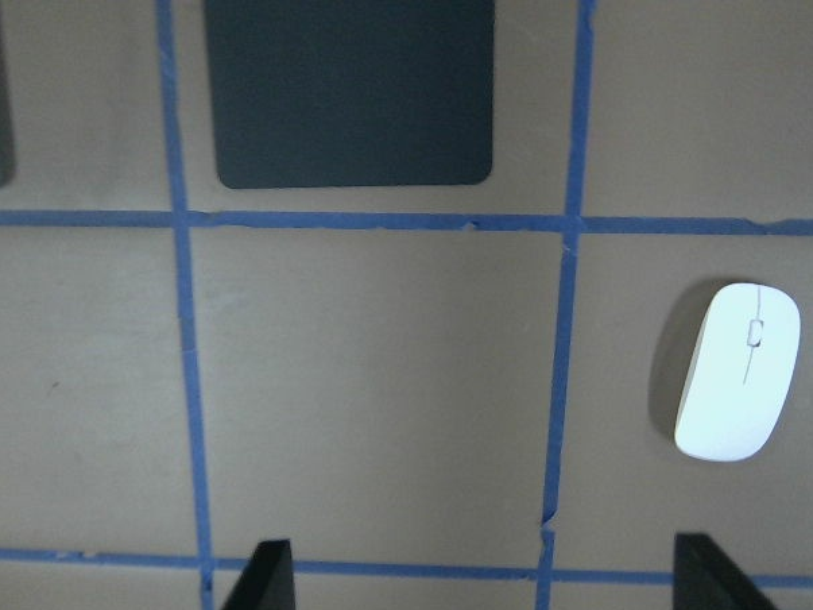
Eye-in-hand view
For a straight-on approach to the mouse near <743, 363>, what lateral and vertical repositioning does the gripper need first? Roughly is fine. Answer: Right by 17 centimeters, then up by 1 centimeter.
If the end effector travels 30 centimeters straight along where it's pointed, does it stop short of the mouse near <743, 363>? Answer: No.
